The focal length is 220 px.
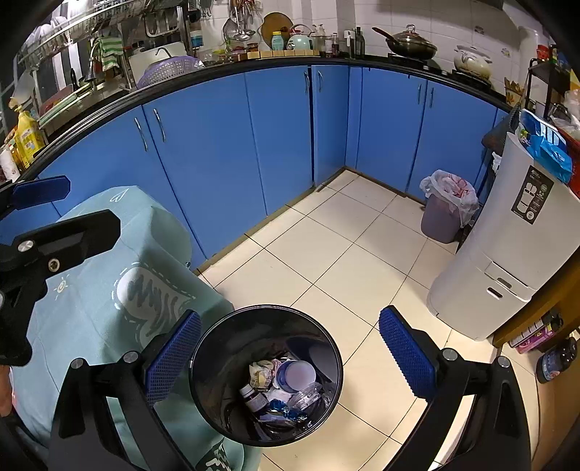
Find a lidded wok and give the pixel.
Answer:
[410,44]

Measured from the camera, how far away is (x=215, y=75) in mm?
532

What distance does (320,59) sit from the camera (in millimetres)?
765

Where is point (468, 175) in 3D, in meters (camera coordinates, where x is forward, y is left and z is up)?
(0.834, -0.924, 0.365)

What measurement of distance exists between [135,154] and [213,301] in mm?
494

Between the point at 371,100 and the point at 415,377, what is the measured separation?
132.1cm

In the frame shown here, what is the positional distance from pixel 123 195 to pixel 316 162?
1.01m

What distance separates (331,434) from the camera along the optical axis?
49.5 cm

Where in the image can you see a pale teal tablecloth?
(94, 290)

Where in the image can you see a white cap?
(246,390)

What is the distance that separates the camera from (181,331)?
3.25 inches

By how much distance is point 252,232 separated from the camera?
43.19 inches

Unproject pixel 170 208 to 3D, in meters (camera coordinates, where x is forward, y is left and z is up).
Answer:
(0.688, 0.414, 0.131)

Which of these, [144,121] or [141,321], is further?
[144,121]

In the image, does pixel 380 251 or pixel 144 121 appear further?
pixel 380 251

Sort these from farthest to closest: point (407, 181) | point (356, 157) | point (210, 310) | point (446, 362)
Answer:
point (356, 157) > point (407, 181) > point (210, 310) > point (446, 362)

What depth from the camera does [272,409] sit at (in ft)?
1.27

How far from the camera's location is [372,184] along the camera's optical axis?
4.410ft

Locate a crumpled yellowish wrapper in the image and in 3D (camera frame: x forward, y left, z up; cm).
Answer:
(261, 373), at (43.7, 6.3, -28.5)

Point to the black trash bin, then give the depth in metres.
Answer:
(214, 395), 0.326 metres

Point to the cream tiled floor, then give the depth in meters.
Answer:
[344,261], 0.952 meters

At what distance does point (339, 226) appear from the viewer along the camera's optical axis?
3.601 ft

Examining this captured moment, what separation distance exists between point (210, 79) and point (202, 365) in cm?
76.8
